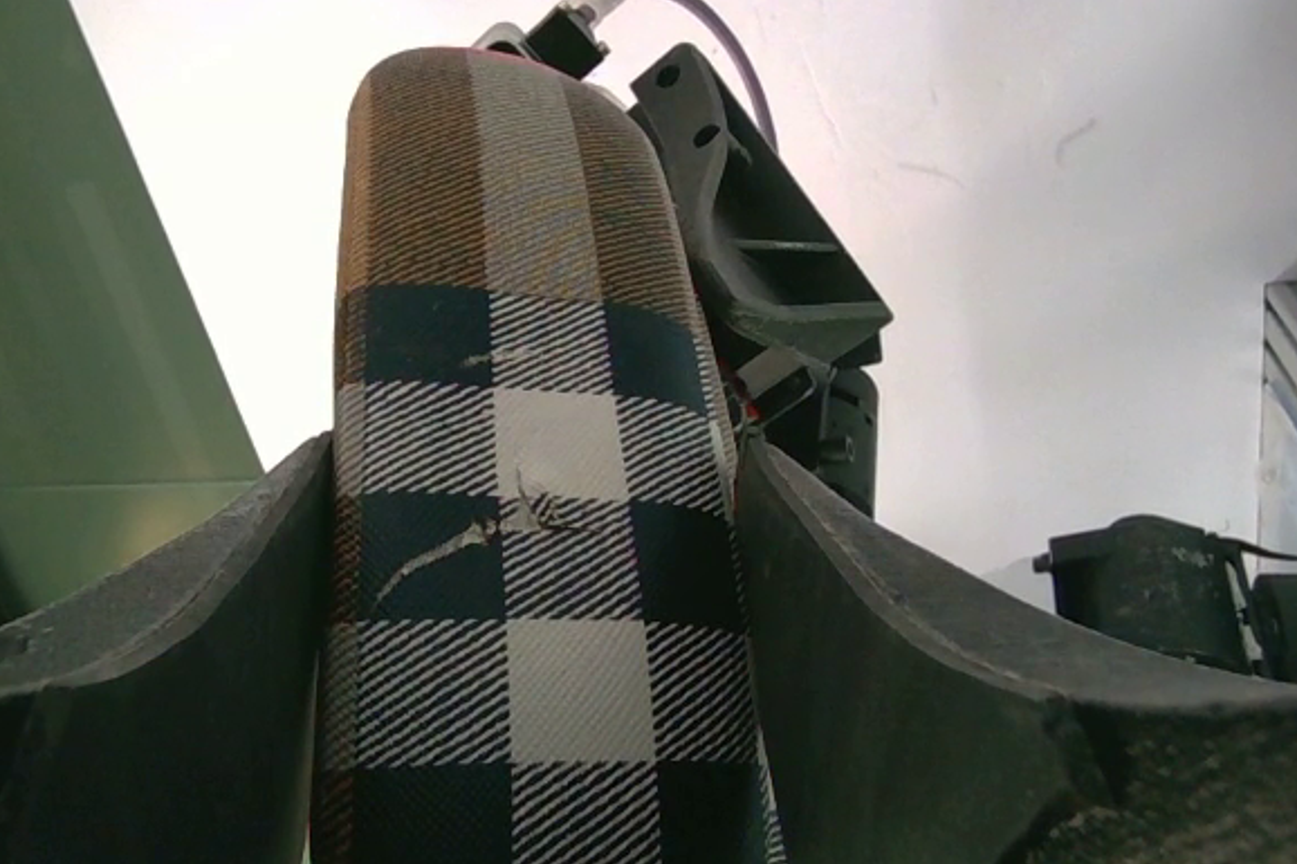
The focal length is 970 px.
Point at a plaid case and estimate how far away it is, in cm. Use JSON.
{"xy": [539, 761], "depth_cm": 11.1}
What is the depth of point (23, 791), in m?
0.06
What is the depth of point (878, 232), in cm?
73.5
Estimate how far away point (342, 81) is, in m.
0.83
